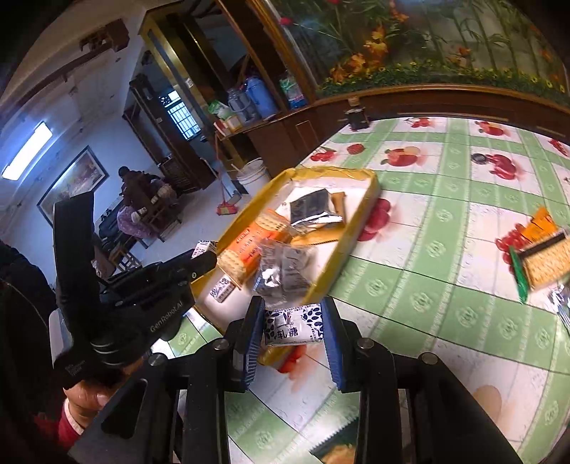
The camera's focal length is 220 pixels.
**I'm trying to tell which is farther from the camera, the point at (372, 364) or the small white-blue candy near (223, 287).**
small white-blue candy near (223, 287)

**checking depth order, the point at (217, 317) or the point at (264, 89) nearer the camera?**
point at (217, 317)

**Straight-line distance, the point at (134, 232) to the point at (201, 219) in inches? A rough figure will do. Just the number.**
48

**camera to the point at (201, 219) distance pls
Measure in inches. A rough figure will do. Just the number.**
102

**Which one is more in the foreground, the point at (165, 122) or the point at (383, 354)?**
point at (383, 354)

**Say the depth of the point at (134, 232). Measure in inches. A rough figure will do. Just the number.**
105

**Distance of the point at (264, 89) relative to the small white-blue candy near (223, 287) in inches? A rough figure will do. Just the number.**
62

